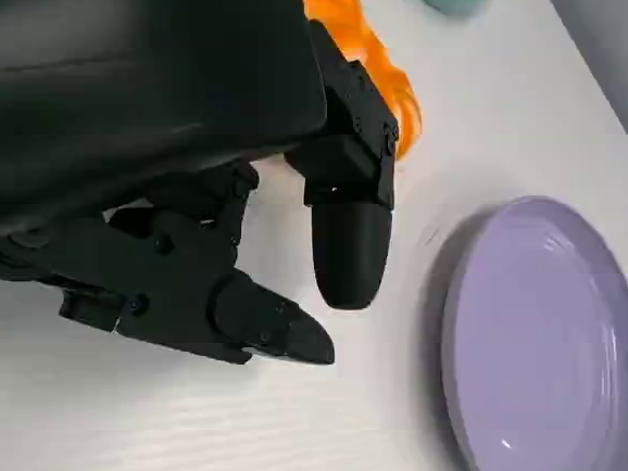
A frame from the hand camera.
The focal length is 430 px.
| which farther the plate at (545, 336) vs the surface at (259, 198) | plate at (545, 336) |
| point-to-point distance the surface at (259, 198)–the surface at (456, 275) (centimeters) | 11.0 |
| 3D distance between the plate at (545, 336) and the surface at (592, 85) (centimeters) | 26.9 |
